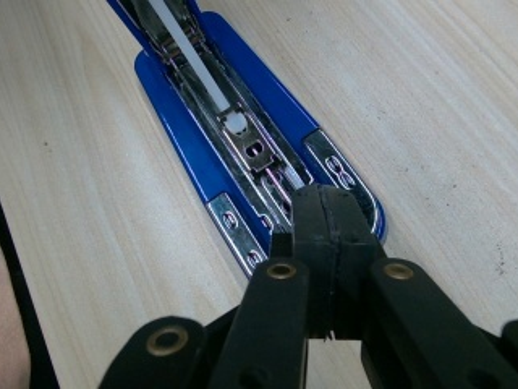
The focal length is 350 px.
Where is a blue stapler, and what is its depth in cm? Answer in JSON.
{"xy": [254, 148], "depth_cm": 13.7}
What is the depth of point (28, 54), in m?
0.18
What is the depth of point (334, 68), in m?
0.16
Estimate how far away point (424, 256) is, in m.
0.13
